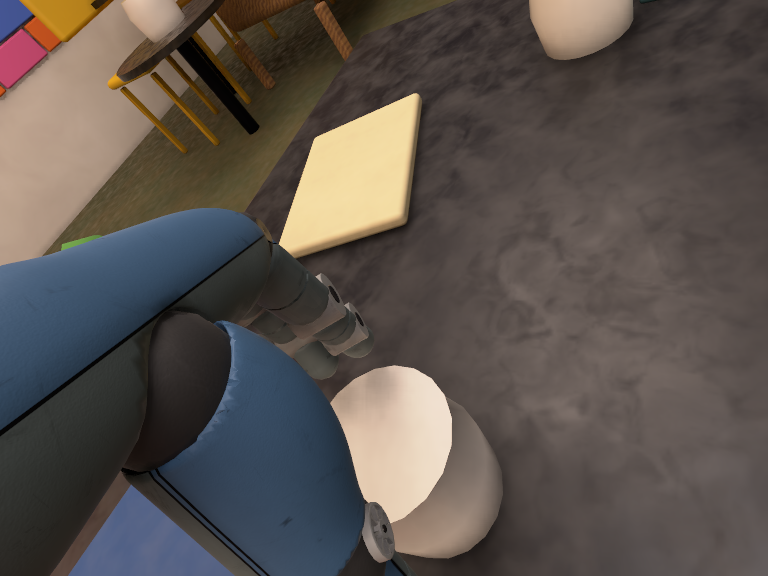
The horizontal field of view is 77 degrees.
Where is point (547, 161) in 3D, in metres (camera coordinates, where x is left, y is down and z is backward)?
(-0.179, -0.139, -0.525)

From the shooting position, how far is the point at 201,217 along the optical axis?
15.9 cm

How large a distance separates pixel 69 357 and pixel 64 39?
2.885 metres

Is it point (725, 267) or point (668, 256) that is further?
point (668, 256)

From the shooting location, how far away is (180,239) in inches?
5.37

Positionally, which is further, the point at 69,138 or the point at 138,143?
the point at 138,143

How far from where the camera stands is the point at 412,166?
24.88 inches

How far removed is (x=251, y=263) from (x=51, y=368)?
8.9cm

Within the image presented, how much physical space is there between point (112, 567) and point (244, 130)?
7.722 ft

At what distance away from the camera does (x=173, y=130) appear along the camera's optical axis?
125.60 inches

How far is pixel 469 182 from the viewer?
57.1 cm

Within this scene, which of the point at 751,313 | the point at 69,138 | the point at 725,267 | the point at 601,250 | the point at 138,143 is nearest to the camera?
the point at 751,313

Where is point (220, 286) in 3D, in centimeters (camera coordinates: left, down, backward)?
(4.8, 0.0, -14.0)

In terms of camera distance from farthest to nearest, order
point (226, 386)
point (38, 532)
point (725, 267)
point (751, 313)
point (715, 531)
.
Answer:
point (725, 267), point (751, 313), point (715, 531), point (226, 386), point (38, 532)

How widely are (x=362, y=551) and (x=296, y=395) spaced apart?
0.052 meters

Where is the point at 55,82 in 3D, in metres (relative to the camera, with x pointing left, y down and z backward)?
(2.071, -1.295, -3.020)

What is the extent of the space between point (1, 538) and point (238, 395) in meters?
0.049

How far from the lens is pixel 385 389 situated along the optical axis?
0.325 m

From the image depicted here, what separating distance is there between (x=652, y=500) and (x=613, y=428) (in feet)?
0.164

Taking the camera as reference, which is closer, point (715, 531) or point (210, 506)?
point (210, 506)

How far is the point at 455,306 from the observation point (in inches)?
18.50

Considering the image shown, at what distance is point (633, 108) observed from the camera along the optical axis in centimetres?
50.7

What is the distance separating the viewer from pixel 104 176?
3267 mm
